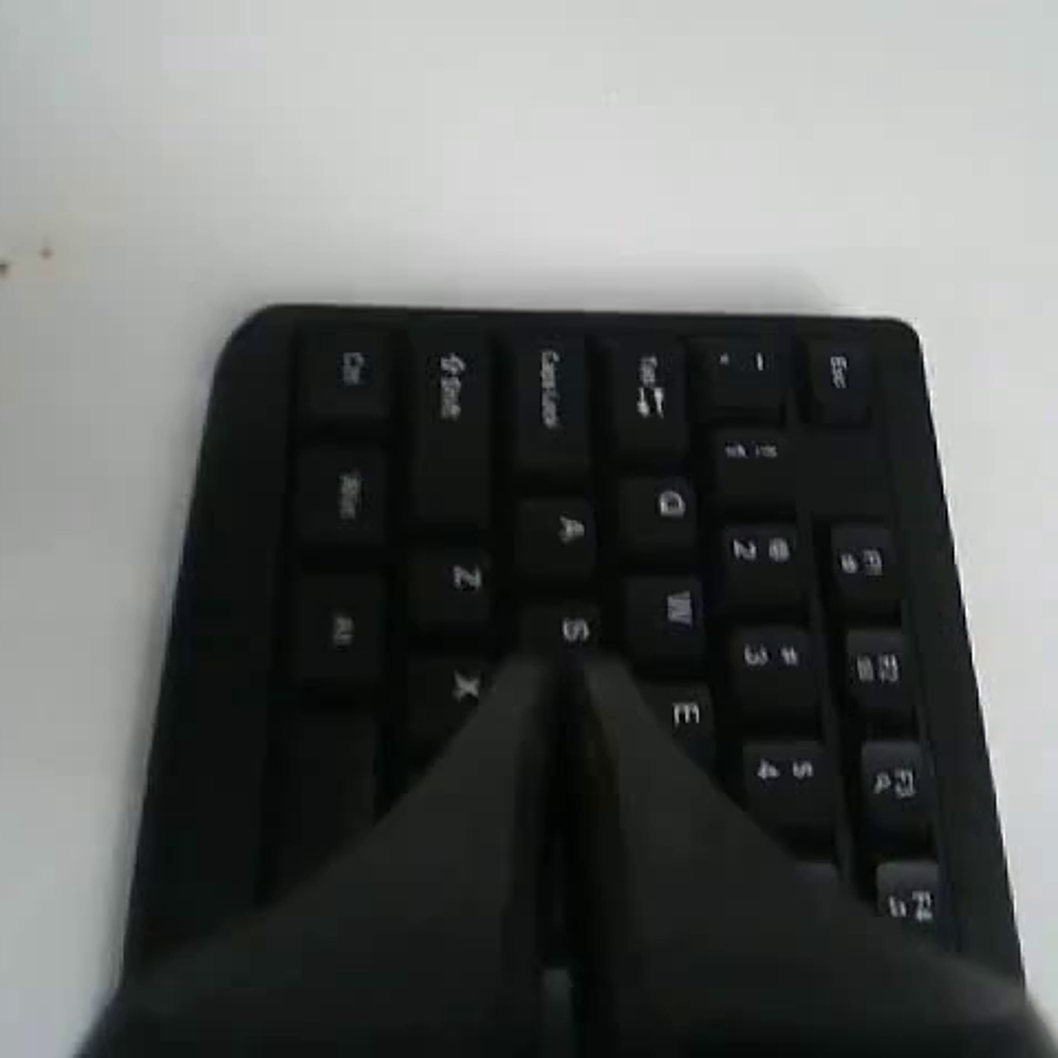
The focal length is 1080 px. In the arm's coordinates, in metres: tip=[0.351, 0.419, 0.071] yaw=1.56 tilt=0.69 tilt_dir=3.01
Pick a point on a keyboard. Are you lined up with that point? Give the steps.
Keyboard: at (704, 497)
Going straight down, the gripper lands at: (500, 815)
Gap right in the picture ≈ 0.035 m
Gap up in the picture ≈ 0.057 m
Picture right, in the arm's axes = (cos(yaw), sin(yaw)) = (cos(1.56), sin(1.56)) = (0.011, 1.000)
Picture up, in the arm's axes = (-sin(yaw), cos(yaw)) = (-1.000, 0.011)
Move = gap right × picture right + gap up × picture up = 0.035 × (0.011, 1.000) + 0.057 × (-1.000, 0.011) = (-0.057, 0.036) m
Goal = tip + move = (0.351, 0.419) + (-0.057, 0.036) = (0.294, 0.455) m
Length of the move = √((-0.057)² + 0.036²) = 0.067 m
Lined up (within 0.02 m)? 0.067 ≥ 0.02, so no
